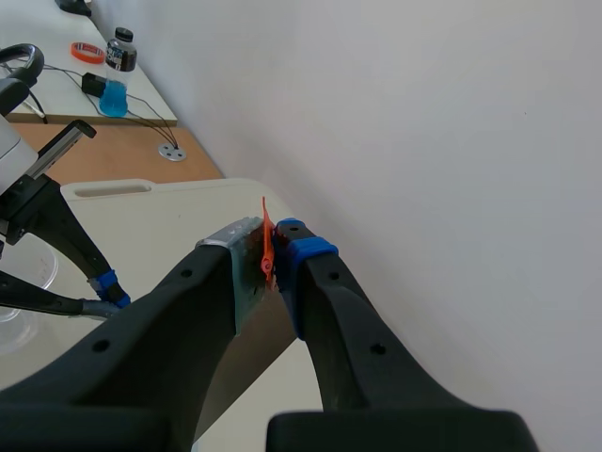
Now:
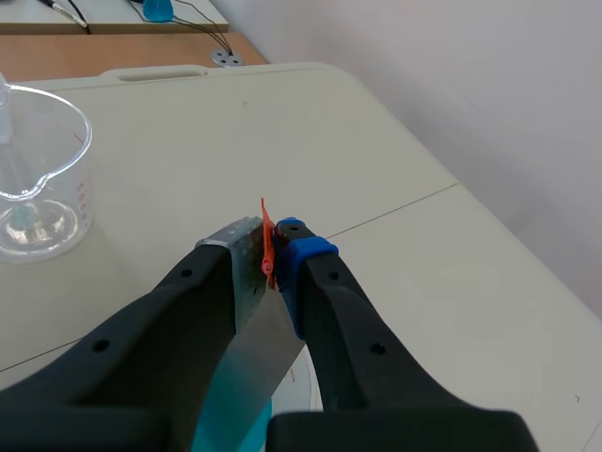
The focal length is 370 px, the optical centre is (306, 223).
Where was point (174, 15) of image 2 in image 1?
[128, 110]
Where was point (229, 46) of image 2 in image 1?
[176, 141]
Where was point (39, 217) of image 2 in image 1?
[13, 328]
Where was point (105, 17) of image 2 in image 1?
[63, 109]
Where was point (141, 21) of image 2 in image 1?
[97, 114]
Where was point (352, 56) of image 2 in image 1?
[278, 165]
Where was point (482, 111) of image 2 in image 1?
[373, 223]
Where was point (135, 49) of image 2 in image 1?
[88, 140]
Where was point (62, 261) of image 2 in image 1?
[17, 356]
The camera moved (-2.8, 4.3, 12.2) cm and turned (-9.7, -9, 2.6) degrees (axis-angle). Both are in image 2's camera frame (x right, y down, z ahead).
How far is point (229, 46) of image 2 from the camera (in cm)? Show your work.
In image 1: (176, 141)
Lens distortion: small
Without the rotation = (176, 141) rotated by (9.7, 9, -2.6) degrees = (229, 82)
Parallax in y = 82 − 46 = 36 px
Pixels from centre = 82 − 223 = -141 px
Depth = (focal length × move down − pixels from centre × move ahead) ÷ parallax = (370 × 4.3 − (-141) × 12.2) ÷ 36 = (1591 − (-1720.2)) ÷ 36 = 3311.2 ÷ 36 = 92.0 cm
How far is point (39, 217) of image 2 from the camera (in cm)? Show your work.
In image 1: (13, 328)
Lens distortion: too large to triangulate
Depth by eye ≈ 20.6 cm
